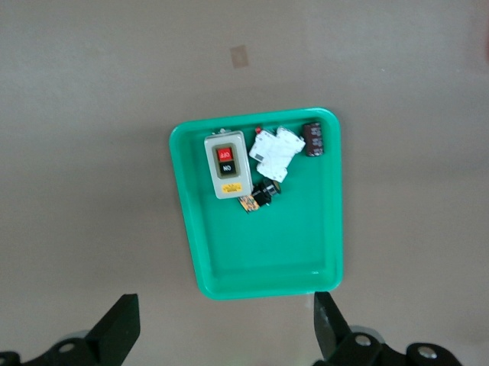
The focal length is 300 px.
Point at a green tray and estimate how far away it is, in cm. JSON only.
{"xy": [260, 267], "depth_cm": 55.8}
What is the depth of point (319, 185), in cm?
49.9
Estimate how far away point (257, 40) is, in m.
0.433
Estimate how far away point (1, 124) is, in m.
0.489
